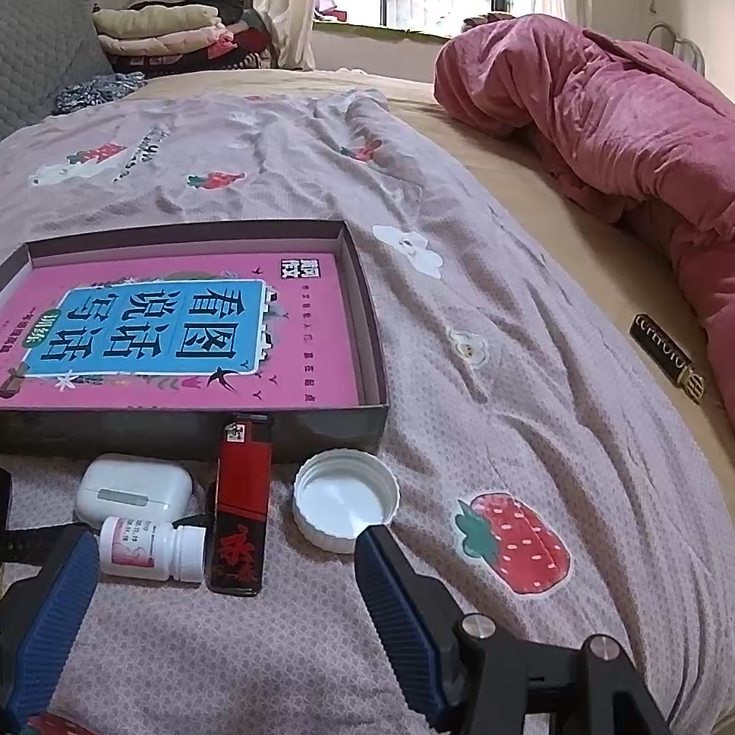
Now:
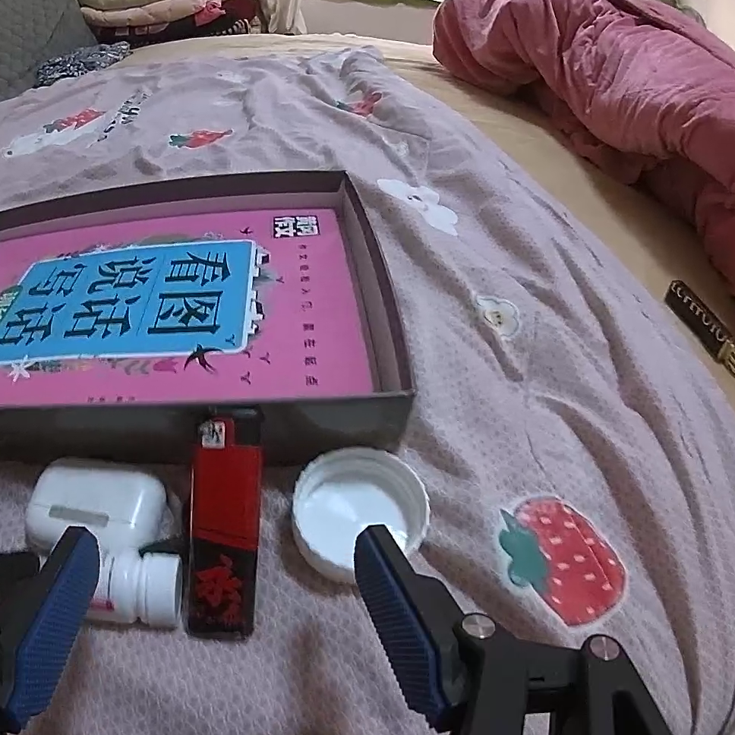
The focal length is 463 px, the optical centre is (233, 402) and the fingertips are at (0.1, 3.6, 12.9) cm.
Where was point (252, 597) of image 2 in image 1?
[261, 562]
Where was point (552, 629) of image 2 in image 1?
[501, 593]
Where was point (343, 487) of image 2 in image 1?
[333, 480]
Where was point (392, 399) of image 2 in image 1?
[371, 411]
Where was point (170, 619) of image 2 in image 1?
[198, 576]
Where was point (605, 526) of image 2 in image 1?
[553, 520]
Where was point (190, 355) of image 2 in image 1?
[212, 375]
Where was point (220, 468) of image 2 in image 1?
[240, 458]
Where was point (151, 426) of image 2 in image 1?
[183, 428]
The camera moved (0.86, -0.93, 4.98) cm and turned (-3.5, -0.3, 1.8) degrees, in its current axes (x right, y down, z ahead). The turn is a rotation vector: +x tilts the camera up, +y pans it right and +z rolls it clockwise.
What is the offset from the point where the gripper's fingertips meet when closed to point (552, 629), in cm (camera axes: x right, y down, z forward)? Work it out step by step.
Same point in image 1: (501, 593)
Lens distortion: too large to triangulate
Estimated depth ≈ 11.7 cm
Right of the camera ≈ 11.0 cm
Down from the camera ≈ 7.8 cm
Offset = (right, down, depth) − fingertips = (11.0, 7.8, 11.7) − (0.1, 3.6, 12.9) = (10.9, 4.2, -1.2) cm
Is that point where the fingertips would close? no
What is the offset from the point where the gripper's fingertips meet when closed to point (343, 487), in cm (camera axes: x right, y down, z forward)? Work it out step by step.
Same point in image 1: (333, 480)
Lens distortion: small
With the camera's turn undone = (333, 480) rotated by (3.5, 0.3, -1.8) degrees = (337, 448)
Shift in y = 448 − 487 = -39 px
Pixels from centre = 448 − 402 = 46 px
Depth = (focal length × move down − pixels from centre × move ahead) ÷ shift = (463 × (-0.93) − 46 × 4.98) ÷ (-39) = (-430.59 − 229.08) ÷ (-39) = -659.67 ÷ (-39) = 16.9 cm
Right of the camera ≈ 4.2 cm
Down from the camera ≈ 3.2 cm
Offset = (right, down, depth) − fingertips = (4.2, 3.2, 16.9) − (0.1, 3.6, 12.9) = (4.1, -0.4, 4.0) cm
Is that point where the fingertips would close? no
